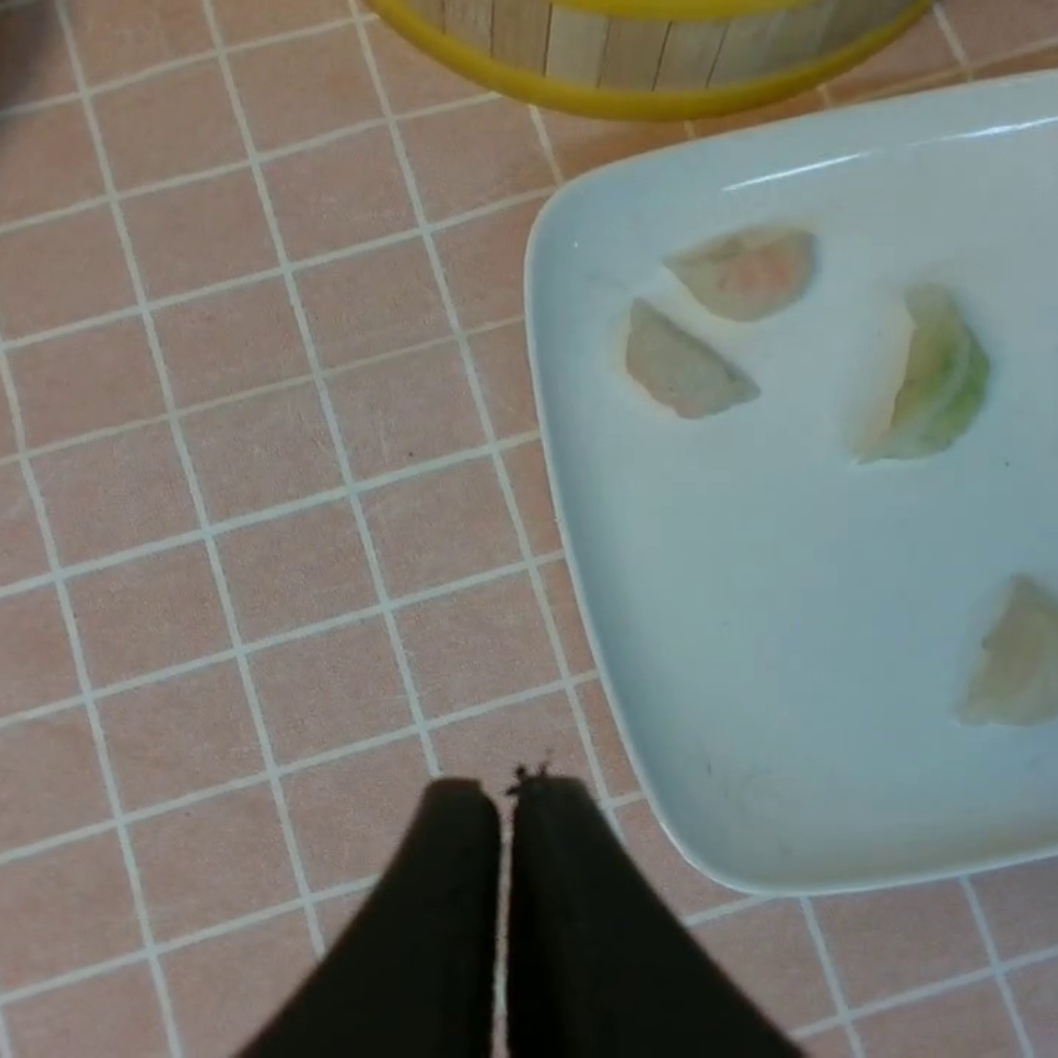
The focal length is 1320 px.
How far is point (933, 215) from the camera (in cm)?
43.5
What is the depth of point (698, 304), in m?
0.427
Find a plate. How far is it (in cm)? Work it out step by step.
Location: (788, 567)
Endpoints: (854, 108), (1052, 852)
Size in the image = √((1052 − 854)² + (852 − 108)²) = 770 px
True size ≈ 23.9 cm
Depth = focal length × true size / size in the image = 1320 × 23.9 / 770 = 41.0 cm
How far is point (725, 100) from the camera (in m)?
0.438
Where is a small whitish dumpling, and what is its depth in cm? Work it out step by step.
Location: (684, 372)
Endpoints: (628, 335), (729, 406)
Size in the image = √((729 − 628)² + (406 − 335)²) = 123 px
True size ≈ 3.9 cm
Depth = focal length × true size / size in the image = 1320 × 3.9 / 123 = 41.9 cm
